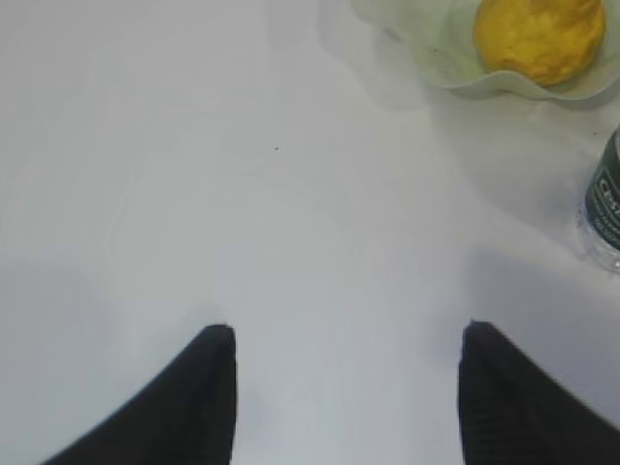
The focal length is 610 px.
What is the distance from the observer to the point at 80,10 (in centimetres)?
46.9

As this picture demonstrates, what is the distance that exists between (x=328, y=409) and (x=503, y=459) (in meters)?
0.226

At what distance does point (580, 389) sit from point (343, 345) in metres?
0.118

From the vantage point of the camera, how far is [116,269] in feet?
1.203

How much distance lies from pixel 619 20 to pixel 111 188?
0.345 m

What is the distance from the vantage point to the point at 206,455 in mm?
99

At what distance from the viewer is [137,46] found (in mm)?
444

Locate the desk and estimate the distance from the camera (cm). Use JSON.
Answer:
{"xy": [184, 175], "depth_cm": 38.9}

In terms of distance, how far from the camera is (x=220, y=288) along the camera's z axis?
0.351 m

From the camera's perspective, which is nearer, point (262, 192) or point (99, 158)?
point (262, 192)

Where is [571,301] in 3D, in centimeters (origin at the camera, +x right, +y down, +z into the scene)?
(13.6, 3.6, 31.8)

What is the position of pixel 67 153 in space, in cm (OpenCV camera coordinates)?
(-15.8, -5.2, 41.0)

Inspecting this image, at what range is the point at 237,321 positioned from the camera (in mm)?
341

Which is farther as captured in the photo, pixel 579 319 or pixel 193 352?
pixel 579 319

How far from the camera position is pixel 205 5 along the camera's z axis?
0.453 metres

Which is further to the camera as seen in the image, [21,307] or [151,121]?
[151,121]

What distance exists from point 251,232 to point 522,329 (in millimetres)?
160

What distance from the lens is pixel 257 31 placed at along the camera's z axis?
1.424ft
